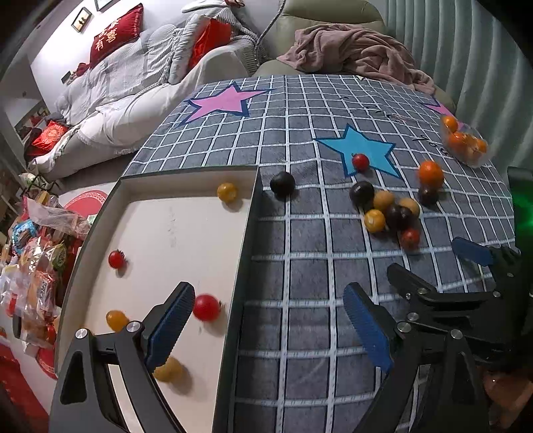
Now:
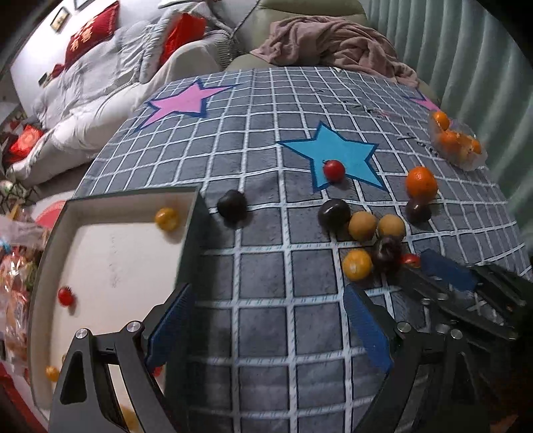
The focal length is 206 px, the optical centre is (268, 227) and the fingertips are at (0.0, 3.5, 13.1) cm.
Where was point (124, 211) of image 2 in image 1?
[181, 187]
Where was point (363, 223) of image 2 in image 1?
[385, 199]
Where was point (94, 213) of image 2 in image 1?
[148, 189]
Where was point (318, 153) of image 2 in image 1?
[347, 149]
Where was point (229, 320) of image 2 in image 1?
[282, 270]
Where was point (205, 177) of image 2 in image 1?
[255, 163]
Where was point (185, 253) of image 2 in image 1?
[249, 217]
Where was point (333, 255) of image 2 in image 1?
[362, 224]
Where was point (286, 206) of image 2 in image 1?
[324, 187]
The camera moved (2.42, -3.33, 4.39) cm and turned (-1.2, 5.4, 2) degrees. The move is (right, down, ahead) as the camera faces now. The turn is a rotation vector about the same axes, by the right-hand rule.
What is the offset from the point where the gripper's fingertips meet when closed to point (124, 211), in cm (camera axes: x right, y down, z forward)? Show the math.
In image 1: (181, 187)
Lens distortion: too large to triangulate
Depth ≈ 17.6 cm
Right of the camera ≈ -15.1 cm
Down from the camera ≈ -1.7 cm
Offset = (right, down, depth) - fingertips = (-15.1, -1.7, 17.6) - (0.0, 3.5, 13.1) = (-15.1, -5.2, 4.5) cm
Would the fingertips close on that exact spot? no
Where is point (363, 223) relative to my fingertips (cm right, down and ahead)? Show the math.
In image 1: (385, 199)
Lens distortion: too large to triangulate
Depth ≈ 14.6 cm
Right of the camera ≈ 7.3 cm
Down from the camera ≈ -0.3 cm
Offset = (right, down, depth) - fingertips = (7.3, -0.3, 14.6) - (0.0, 3.5, 13.1) = (7.3, -3.8, 1.5) cm
Would the fingertips close on that exact spot? no
